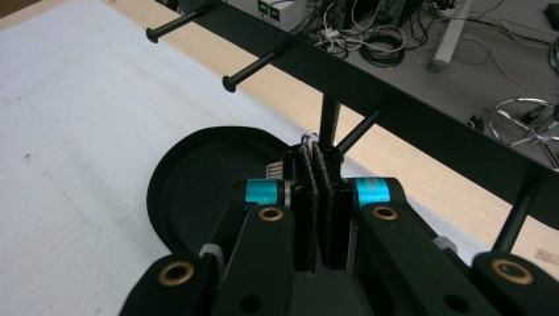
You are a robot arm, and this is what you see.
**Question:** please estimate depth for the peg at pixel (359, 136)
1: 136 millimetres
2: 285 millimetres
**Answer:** 1

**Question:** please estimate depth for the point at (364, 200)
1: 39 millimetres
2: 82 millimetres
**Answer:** 2

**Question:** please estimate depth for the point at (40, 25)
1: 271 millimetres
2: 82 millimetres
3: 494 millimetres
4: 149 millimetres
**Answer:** 3

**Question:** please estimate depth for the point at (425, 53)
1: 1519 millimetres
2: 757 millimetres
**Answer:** 1

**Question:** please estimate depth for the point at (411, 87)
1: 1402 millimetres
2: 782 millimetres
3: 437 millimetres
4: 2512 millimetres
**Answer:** 1

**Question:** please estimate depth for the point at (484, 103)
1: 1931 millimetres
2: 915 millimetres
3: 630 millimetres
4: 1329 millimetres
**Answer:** 4

